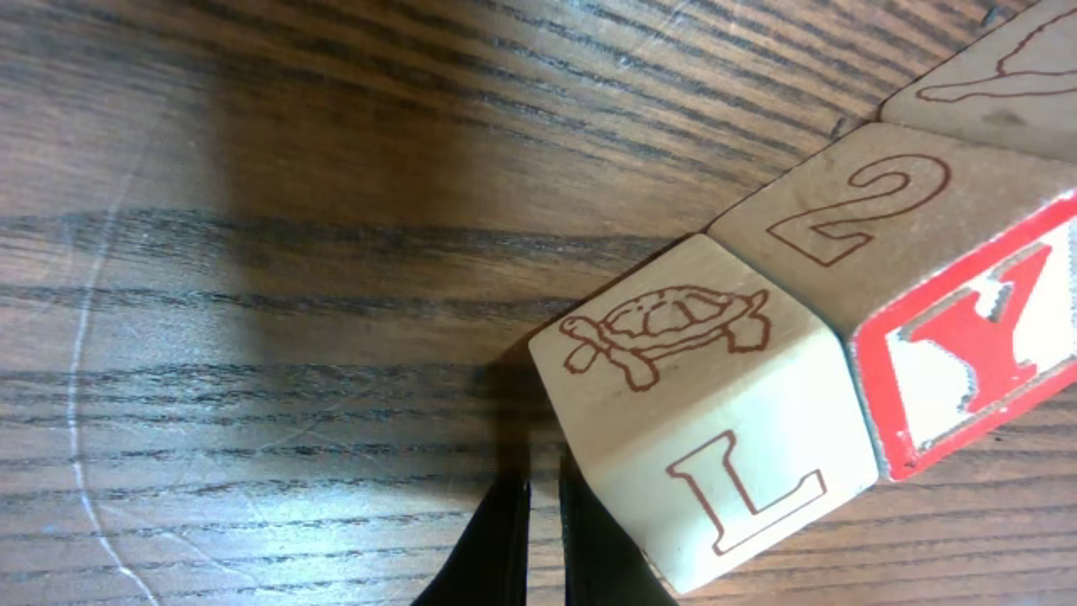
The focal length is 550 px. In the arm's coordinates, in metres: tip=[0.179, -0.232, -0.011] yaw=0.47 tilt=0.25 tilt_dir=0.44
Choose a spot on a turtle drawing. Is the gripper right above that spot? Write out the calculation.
Turtle drawing: pixel (675, 318)
Where the gripper would land: (532, 489)
Error right in the image: about 0.015 m
Error up in the image: about 0.039 m
Image right, in the arm's axes = (cos(yaw), sin(yaw)) = (cos(0.47), sin(0.47)) = (0.892, 0.453)
Image up, in the arm's axes = (-sin(yaw), cos(yaw)) = (-0.453, 0.892)
Move = error right * image right + error up * image up = 0.015 * (0.892, 0.453) + 0.039 * (-0.453, 0.892) = (-0.004, 0.042) m
New position = tip + move = (0.179, -0.232) + (-0.004, 0.042) = (0.175, -0.190) m
Length of the move = sqrt((-0.004)^2 + 0.042^2) = 0.042 m
Lined up (within 0.02 m)? 0.042 >= 0.02, so no
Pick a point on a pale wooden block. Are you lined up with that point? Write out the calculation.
Pale wooden block: pixel (997, 98)
Where the gripper would land: (532, 489)
Error right in the image: about 0.059 m
Error up in the image: about 0.065 m
Image right, in the arm's axes = (cos(yaw), sin(yaw)) = (cos(0.47), sin(0.47)) = (0.892, 0.453)
Image up, in the arm's axes = (-sin(yaw), cos(yaw)) = (-0.453, 0.892)
Move = error right * image right + error up * image up = 0.059 * (0.892, 0.453) + 0.065 * (-0.453, 0.892) = (0.023, 0.085) m
New position = tip + move = (0.179, -0.232) + (0.023, 0.085) = (0.202, -0.147) m
Length of the move = sqrt(0.023^2 + 0.085^2) = 0.088 m
Lined up (within 0.02 m)? 0.088 >= 0.02, so no
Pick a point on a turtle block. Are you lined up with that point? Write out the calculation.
Turtle block: pixel (694, 367)
Where the gripper would land: (532, 489)
Error right in the image: about 0.014 m
Error up in the image: about 0.038 m
Image right, in the arm's axes = (cos(yaw), sin(yaw)) = (cos(0.47), sin(0.47)) = (0.892, 0.453)
Image up, in the arm's axes = (-sin(yaw), cos(yaw)) = (-0.453, 0.892)
Move = error right * image right + error up * image up = 0.014 * (0.892, 0.453) + 0.038 * (-0.453, 0.892) = (-0.005, 0.040) m
New position = tip + move = (0.179, -0.232) + (-0.005, 0.040) = (0.174, -0.192) m
Length of the move = sqrt((-0.005)^2 + 0.040^2) = 0.040 m
Lined up (within 0.02 m)? 0.040 >= 0.02, so no
